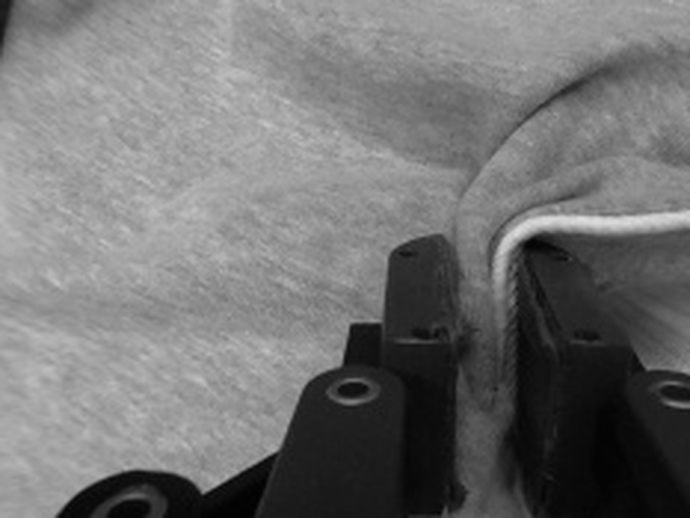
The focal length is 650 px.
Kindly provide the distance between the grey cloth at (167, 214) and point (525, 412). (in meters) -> About 0.091m
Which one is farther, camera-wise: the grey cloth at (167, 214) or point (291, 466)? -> The grey cloth at (167, 214)
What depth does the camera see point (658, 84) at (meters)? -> About 0.106m
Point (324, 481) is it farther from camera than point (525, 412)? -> No
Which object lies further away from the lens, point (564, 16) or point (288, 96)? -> Point (288, 96)
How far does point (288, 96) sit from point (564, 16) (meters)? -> About 0.063m
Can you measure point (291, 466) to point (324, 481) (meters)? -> About 0.004m
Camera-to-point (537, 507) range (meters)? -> About 0.082m
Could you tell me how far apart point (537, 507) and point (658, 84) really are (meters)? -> About 0.074m
